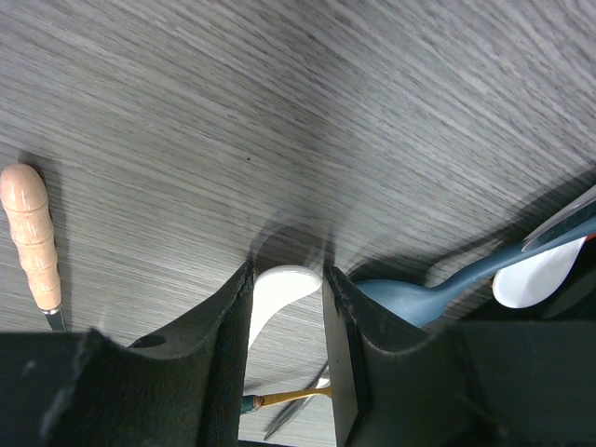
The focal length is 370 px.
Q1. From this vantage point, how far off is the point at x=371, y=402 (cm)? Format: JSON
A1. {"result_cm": 6.4}

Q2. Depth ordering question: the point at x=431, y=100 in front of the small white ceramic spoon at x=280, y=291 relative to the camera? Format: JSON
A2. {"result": true}

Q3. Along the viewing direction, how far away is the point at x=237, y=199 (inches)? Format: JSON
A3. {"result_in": 4.8}

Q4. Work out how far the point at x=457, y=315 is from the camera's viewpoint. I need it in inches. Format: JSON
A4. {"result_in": 7.1}

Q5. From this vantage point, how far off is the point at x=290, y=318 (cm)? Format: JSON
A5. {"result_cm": 18.1}

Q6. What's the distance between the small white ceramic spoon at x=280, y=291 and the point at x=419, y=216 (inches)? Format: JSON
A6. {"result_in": 2.5}

